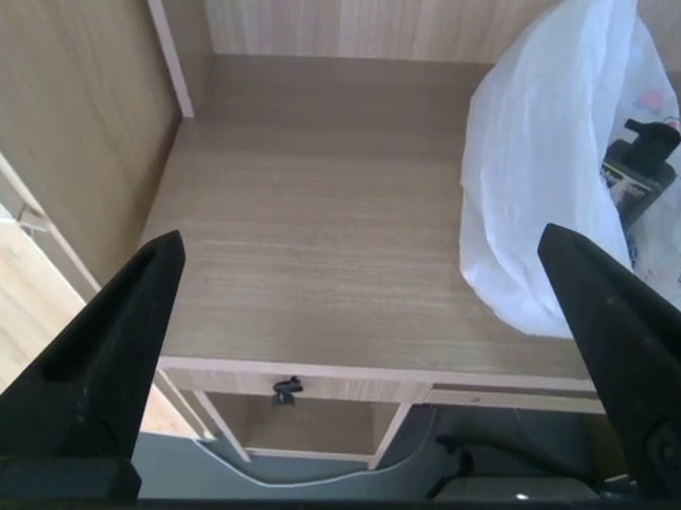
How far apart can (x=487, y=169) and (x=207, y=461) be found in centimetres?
86.1

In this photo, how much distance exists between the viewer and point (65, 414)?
0.237 ft

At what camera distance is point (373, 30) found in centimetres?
62.1

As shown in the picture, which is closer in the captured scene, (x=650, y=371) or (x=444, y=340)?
(x=650, y=371)

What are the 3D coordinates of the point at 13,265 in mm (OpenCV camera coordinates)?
(-293, 10, 399)

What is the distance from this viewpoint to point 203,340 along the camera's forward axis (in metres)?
0.402

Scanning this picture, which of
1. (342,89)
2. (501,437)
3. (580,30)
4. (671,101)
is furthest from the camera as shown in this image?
(501,437)

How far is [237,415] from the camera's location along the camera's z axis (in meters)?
0.803

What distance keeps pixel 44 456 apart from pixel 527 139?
407mm

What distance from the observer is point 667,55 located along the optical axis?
0.656m

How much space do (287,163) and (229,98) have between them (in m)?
0.141

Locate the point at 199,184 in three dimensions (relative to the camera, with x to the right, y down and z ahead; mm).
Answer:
(-156, -77, 507)

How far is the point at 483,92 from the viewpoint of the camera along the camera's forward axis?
50.0 centimetres

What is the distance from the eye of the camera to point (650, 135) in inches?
16.10

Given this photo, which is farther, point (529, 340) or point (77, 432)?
point (529, 340)

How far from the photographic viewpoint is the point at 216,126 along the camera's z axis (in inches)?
22.17

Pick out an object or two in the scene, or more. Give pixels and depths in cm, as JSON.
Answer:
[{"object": "bag", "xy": [573, 156], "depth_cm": 35.5}]

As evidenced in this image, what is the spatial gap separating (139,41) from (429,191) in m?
0.341
